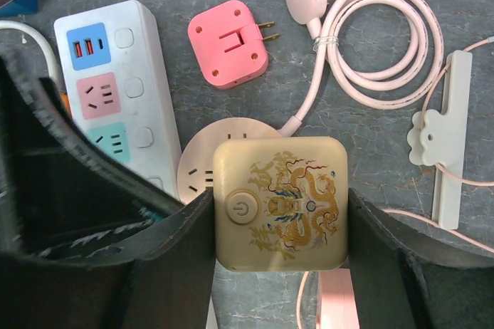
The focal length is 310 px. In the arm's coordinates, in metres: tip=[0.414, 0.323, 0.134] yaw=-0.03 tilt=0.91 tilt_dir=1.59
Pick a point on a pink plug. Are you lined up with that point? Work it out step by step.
Pink plug: at (223, 30)
Spot straight below the gripper: (282, 193)
Error right in the image: about -0.057 m
Error up in the image: about 0.128 m
Image right, in the arm's axes = (cos(yaw), sin(yaw)) = (cos(-0.03), sin(-0.03)) = (1.000, -0.030)
Image up, in the arm's axes = (-sin(yaw), cos(yaw)) = (0.030, 1.000)
Move = error right * image right + error up * image up = -0.057 * (1.000, -0.030) + 0.128 * (0.030, 1.000) = (-0.053, 0.130) m
New position = tip + move = (0.414, 0.323) + (-0.053, 0.130) = (0.361, 0.453) m
Length of the move = sqrt((-0.053)^2 + 0.130^2) = 0.140 m
Lined up (within 0.02 m)? 0.140 >= 0.02, so no
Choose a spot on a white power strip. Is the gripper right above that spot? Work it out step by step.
White power strip: at (108, 37)
Spot straight below the gripper: (282, 193)
Error right in the image: about -0.150 m
Error up in the image: about 0.120 m
Image right, in the arm's axes = (cos(yaw), sin(yaw)) = (cos(-0.03), sin(-0.03)) = (1.000, -0.030)
Image up, in the arm's axes = (-sin(yaw), cos(yaw)) = (0.030, 1.000)
Move = error right * image right + error up * image up = -0.150 * (1.000, -0.030) + 0.120 * (0.030, 1.000) = (-0.146, 0.124) m
New position = tip + move = (0.414, 0.323) + (-0.146, 0.124) = (0.268, 0.447) m
Length of the move = sqrt((-0.146)^2 + 0.124^2) = 0.192 m
Lined up (within 0.02 m)? 0.192 >= 0.02, so no
